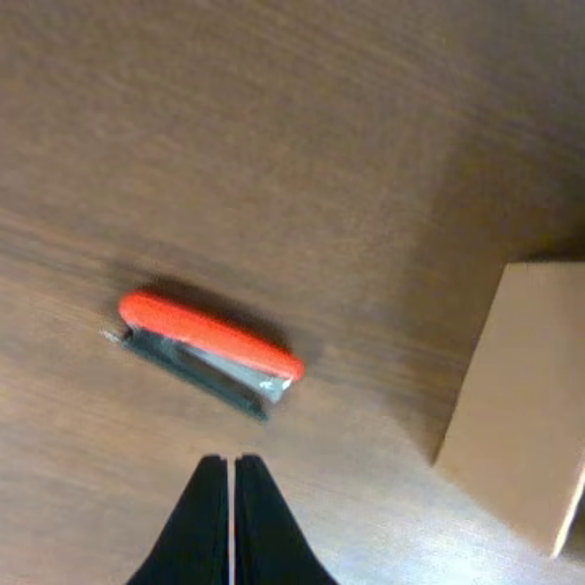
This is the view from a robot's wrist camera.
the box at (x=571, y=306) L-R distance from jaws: 163 millimetres to the right
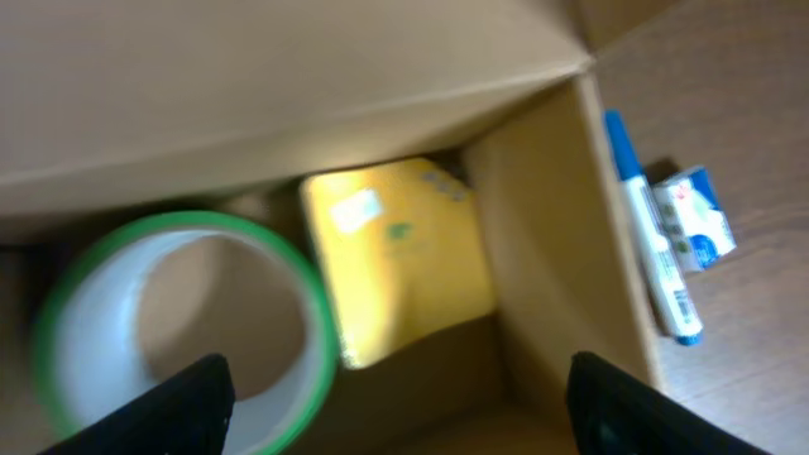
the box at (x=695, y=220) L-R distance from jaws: 161 millimetres to the right
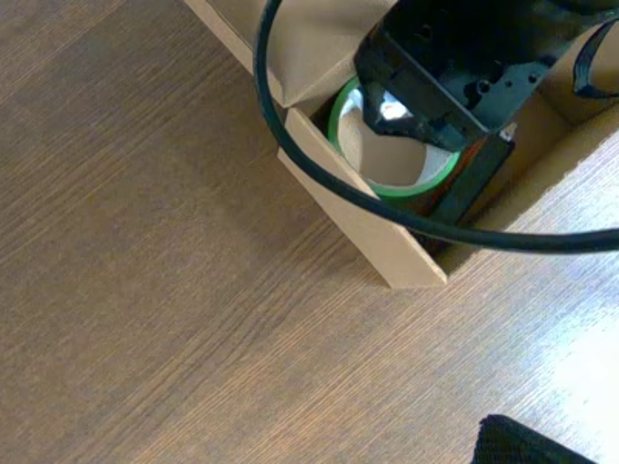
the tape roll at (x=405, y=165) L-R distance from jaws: 125 millimetres to the right
